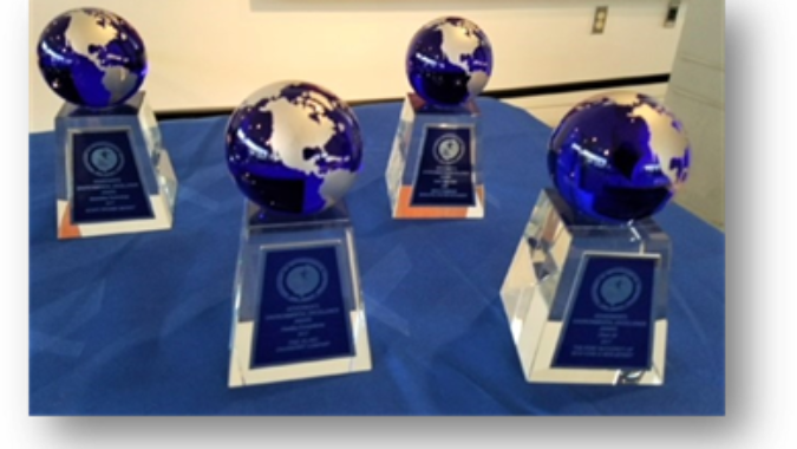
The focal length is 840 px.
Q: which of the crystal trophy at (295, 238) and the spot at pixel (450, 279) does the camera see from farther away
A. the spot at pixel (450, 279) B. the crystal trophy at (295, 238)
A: A. the spot at pixel (450, 279)
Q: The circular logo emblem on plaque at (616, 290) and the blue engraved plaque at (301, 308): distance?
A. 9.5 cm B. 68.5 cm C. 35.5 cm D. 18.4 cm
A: D. 18.4 cm
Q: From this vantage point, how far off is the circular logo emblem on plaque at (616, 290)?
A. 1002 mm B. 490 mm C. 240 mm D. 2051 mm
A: B. 490 mm
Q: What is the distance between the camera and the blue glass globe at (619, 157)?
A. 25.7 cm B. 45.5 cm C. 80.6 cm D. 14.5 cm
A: B. 45.5 cm
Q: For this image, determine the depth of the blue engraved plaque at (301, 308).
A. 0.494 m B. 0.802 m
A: A. 0.494 m
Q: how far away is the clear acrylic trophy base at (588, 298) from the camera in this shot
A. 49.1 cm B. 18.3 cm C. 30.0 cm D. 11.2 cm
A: A. 49.1 cm
